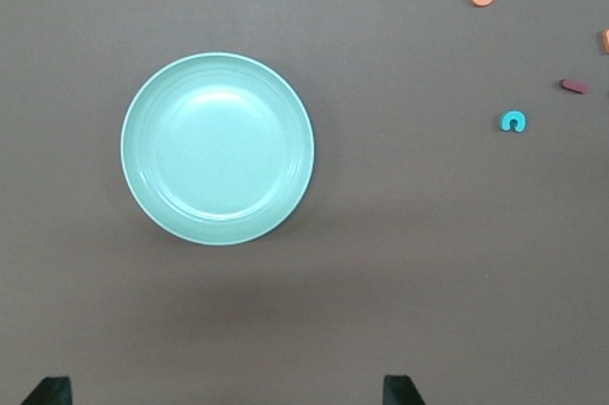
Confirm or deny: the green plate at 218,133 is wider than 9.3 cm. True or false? True.
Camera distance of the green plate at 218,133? 552 mm.
